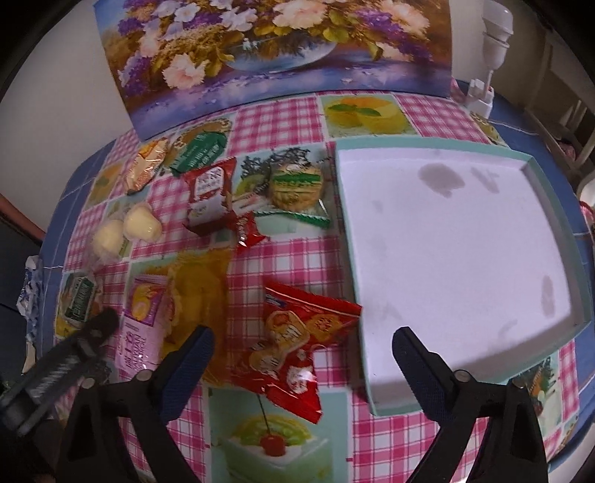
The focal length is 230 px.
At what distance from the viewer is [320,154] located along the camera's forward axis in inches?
9.16

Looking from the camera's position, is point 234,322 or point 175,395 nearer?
point 175,395

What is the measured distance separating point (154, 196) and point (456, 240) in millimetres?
360

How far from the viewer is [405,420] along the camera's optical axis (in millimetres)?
128

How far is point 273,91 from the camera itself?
0.941ft

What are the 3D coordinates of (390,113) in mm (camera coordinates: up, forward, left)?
(205, 249, -123)

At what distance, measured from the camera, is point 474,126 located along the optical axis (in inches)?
8.91

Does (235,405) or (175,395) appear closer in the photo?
(175,395)

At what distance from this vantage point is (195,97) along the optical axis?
0.283 metres

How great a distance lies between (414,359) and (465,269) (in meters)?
0.131

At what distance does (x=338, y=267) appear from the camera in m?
0.183

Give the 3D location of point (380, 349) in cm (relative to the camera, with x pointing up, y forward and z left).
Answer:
(-6.5, 15.4, -5.8)

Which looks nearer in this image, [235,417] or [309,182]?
[235,417]

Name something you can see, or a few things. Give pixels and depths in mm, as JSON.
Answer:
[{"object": "red biscuit packet", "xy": [297, 334], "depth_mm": 126}, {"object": "teal box", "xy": [356, 297], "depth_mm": 143}]

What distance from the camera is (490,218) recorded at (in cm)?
17.3

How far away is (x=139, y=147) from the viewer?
13.03 inches

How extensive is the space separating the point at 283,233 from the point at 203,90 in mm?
306

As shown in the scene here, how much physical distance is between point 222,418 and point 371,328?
143 millimetres
